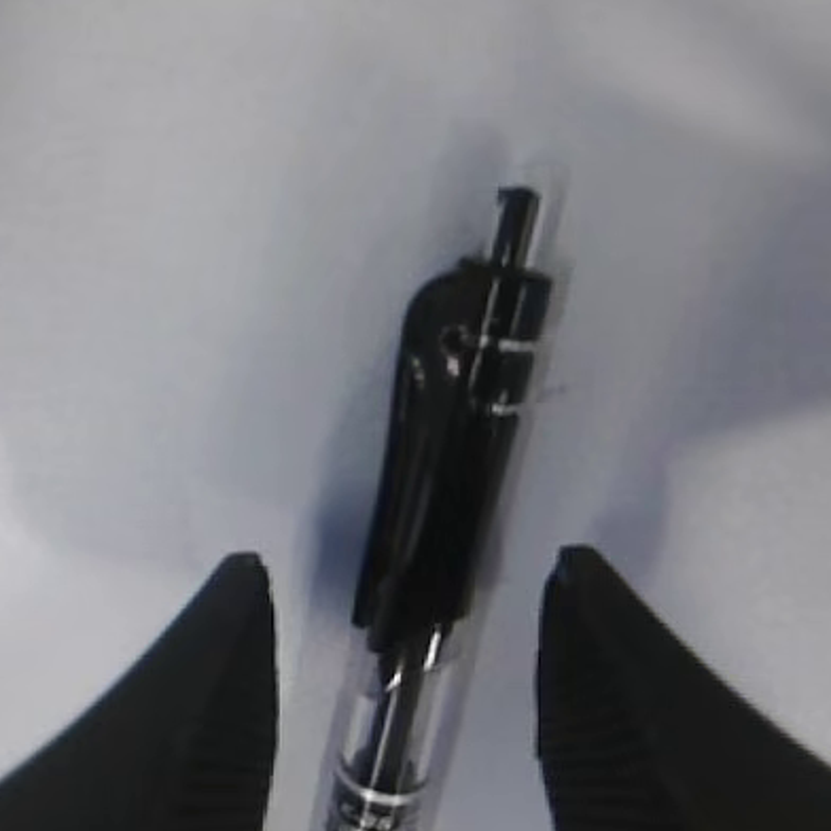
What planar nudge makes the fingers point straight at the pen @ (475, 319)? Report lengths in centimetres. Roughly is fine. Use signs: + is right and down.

(+1, -3)

